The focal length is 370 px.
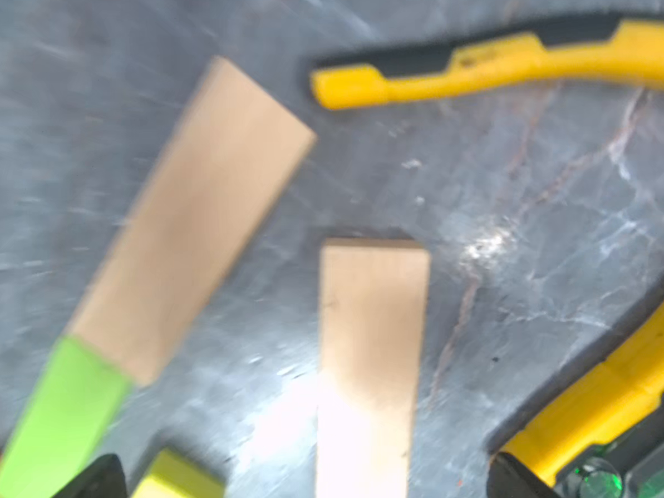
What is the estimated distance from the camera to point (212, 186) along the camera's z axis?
0.101m

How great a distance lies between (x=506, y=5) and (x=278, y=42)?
0.202 ft

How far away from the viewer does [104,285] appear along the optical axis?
0.356 ft

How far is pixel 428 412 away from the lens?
0.131 meters

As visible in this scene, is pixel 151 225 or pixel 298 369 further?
pixel 298 369

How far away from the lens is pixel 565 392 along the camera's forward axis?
0.415 feet

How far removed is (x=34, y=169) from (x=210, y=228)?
0.066 m

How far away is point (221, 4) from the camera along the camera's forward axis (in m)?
0.107

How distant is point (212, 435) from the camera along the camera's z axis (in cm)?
13.5

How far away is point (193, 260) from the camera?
106 mm

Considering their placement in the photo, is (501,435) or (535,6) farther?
(501,435)

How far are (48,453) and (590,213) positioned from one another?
0.633ft

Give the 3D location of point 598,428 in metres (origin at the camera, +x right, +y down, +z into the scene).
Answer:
(0.081, 0.052, 0.117)

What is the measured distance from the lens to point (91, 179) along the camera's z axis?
11.7cm

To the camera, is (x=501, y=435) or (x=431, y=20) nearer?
(x=431, y=20)

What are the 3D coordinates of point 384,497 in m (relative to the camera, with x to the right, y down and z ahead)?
(0.017, 0.077, 0.122)

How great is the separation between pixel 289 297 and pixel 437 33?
83 millimetres

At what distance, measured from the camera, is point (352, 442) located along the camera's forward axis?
11.8cm

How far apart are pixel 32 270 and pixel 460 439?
0.160 meters

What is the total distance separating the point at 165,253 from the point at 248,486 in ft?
0.306

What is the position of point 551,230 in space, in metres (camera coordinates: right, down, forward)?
(0.065, -0.005, 0.118)
